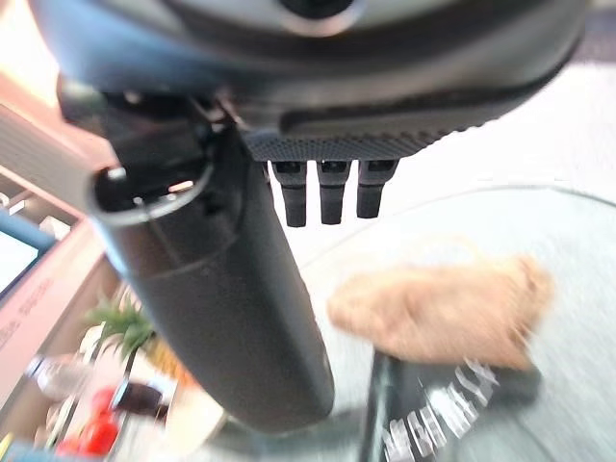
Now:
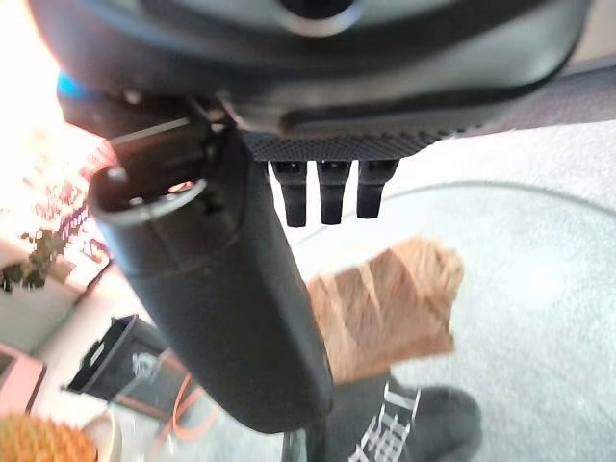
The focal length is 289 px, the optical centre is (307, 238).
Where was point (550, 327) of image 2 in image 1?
out of view
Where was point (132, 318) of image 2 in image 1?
hidden
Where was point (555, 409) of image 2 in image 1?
out of view
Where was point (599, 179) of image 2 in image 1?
out of view
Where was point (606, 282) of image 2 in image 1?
out of view
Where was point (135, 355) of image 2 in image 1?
hidden
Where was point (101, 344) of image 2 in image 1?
hidden
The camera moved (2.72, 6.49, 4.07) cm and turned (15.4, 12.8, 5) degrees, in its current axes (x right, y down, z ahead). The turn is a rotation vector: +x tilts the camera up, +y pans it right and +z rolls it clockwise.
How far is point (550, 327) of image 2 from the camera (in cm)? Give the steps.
In image 1: out of view, so can't triangulate
Estimated depth ≈ 47.1 cm
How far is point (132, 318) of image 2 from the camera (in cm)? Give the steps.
In image 1: hidden, so can't triangulate
Estimated depth ≈ 85.0 cm
